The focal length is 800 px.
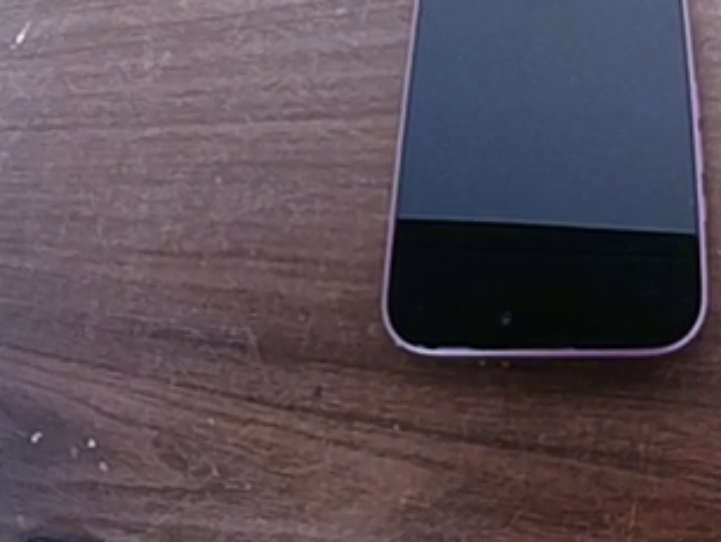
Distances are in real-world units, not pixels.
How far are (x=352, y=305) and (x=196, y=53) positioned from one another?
0.102 meters

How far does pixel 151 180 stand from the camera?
0.755ft

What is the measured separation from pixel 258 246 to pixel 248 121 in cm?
3.9

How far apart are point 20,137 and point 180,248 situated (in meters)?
0.090

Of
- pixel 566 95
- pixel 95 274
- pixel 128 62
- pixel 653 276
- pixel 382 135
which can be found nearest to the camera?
pixel 653 276

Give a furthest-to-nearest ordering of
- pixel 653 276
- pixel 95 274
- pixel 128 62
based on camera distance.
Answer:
pixel 128 62 → pixel 95 274 → pixel 653 276

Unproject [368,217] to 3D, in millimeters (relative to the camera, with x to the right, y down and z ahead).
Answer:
(2, -13, 200)

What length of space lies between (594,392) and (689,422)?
0.071ft

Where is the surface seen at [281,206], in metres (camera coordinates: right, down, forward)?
(-0.021, -0.017, 0.211)

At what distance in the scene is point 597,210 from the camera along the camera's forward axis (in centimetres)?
17.1

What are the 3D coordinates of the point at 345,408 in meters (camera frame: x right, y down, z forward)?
(-0.004, 0.032, 0.187)

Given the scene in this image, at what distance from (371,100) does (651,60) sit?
0.074m

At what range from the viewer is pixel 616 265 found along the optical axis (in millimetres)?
166

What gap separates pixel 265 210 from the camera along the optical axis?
0.212 meters

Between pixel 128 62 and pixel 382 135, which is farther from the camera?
pixel 128 62

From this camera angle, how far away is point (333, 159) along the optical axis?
20.9cm

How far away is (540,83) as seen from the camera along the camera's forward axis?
7.34 inches

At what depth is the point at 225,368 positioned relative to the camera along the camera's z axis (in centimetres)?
20.2

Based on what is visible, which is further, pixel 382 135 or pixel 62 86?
pixel 62 86

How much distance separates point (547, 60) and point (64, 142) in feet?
0.513

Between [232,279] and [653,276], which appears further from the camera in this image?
[232,279]

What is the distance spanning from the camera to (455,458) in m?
0.174

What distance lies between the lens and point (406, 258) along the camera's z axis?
0.184 metres
